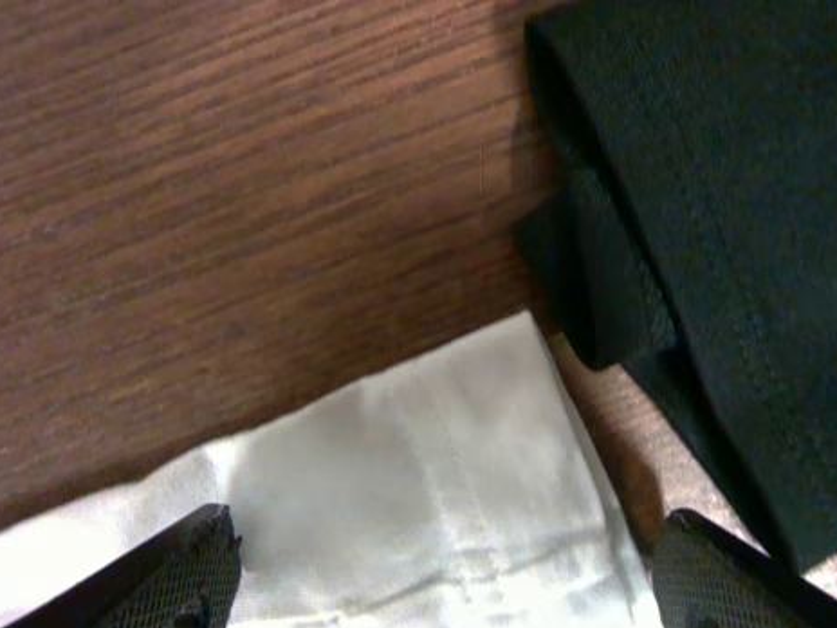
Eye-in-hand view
tool-frame up/down offset to the white fabric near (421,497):
0.3 centimeters up
fingertip plane to the white fabric:
0.6 centimeters
the white fabric left/right from fingers:
0.4 centimeters to the left
